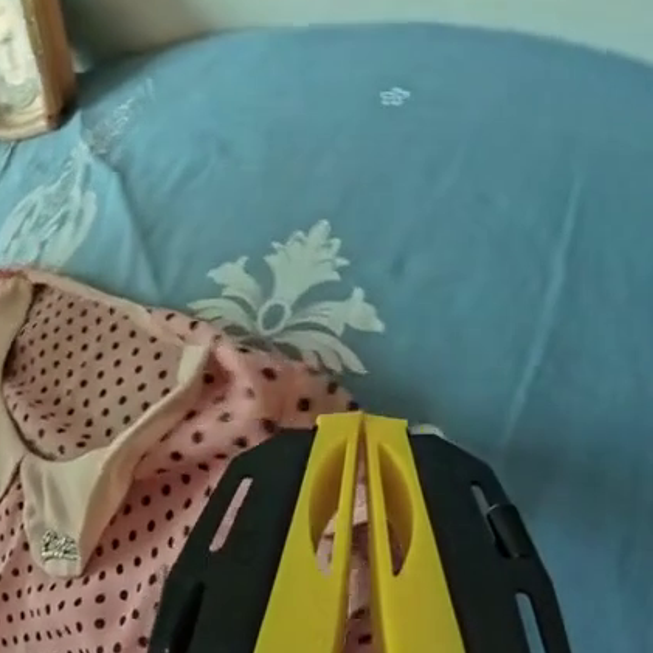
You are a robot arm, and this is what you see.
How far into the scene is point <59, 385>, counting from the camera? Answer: ~34.8 centimeters
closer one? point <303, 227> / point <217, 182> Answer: Point <303, 227>
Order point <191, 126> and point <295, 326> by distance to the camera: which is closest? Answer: Point <295, 326>
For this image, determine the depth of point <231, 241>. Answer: ~36.1 centimeters
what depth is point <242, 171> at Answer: ~40.2 centimeters
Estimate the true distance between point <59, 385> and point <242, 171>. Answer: ~24.9 centimeters
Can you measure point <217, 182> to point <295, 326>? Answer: ~19.4 centimeters
